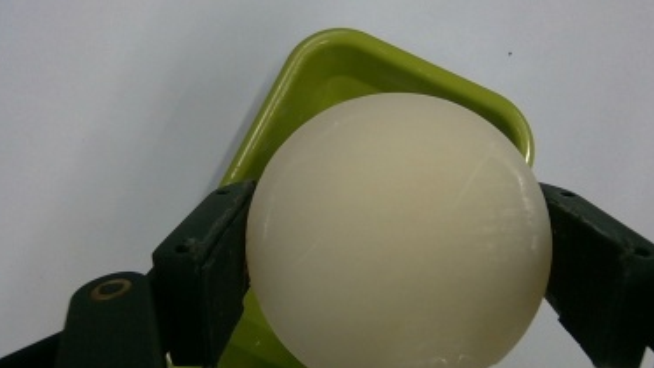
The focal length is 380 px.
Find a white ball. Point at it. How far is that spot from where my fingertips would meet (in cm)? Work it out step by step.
Where the fingertips would meet: pixel (388, 205), depth ≈ 11.4 cm
White ball: pixel (400, 237), depth ≈ 7.6 cm
Ahead = object depth - fingertip depth = 7.6 - 11.4 = -3.8 cm
Right of the fingertips ≈ -0.1 cm
Down from the fingertips ≈ 0.4 cm
Total distance = sqrt(ahead^2 + right^2 + down^2) = sqrt((-3.8)^2 + (-0.1)^2 + 0.4^2) = 3.8 cm
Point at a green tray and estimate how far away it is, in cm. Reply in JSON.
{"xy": [341, 67], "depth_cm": 14.9}
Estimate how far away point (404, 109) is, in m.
0.080
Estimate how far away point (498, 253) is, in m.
0.076
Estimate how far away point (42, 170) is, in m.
0.162
